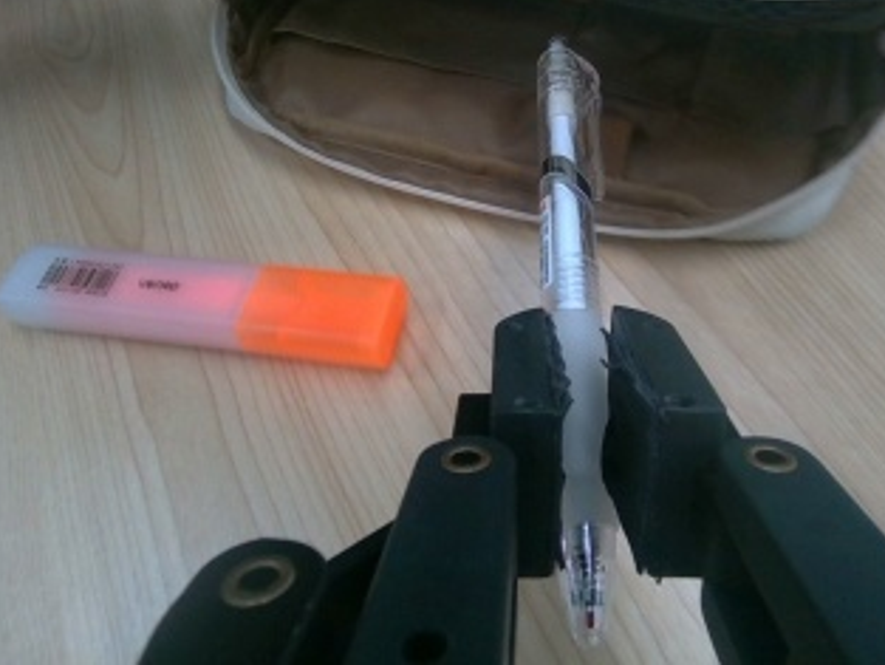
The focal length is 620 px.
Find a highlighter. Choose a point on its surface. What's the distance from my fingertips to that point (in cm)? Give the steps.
Where the fingertips would meet: pixel (573, 360), depth ≈ 11.2 cm
Highlighter: pixel (202, 307), depth ≈ 16.2 cm
Ahead = object depth − fingertip depth = 16.2 − 11.2 = 5.0 cm
Right of the fingertips ≈ -9.4 cm
Down from the fingertips ≈ -1.1 cm
Total distance = √(ahead² + right² + down²) = √(5.0² + (-9.4)² + (-1.1)²) = 10.7 cm
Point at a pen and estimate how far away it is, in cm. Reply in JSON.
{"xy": [566, 227], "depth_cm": 10.9}
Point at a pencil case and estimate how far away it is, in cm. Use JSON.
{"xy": [394, 83], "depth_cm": 20.7}
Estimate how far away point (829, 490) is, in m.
0.065
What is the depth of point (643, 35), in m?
0.193
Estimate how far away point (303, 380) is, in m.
0.165
